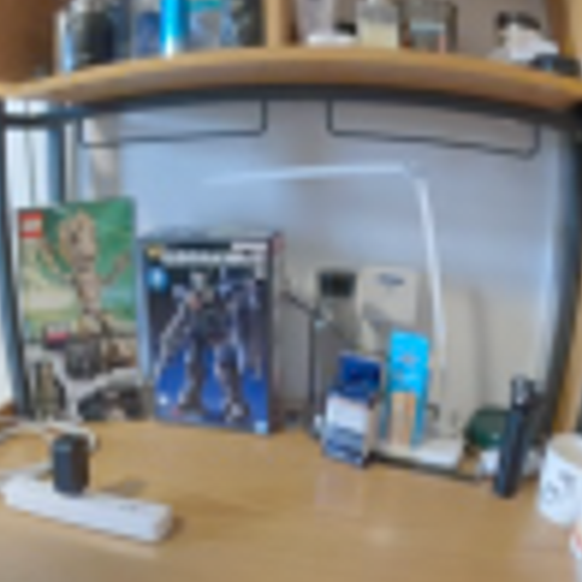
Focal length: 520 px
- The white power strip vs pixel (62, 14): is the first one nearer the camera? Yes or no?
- Yes.
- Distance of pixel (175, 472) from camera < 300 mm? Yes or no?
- No.
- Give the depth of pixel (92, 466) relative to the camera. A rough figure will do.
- That's 664 mm.
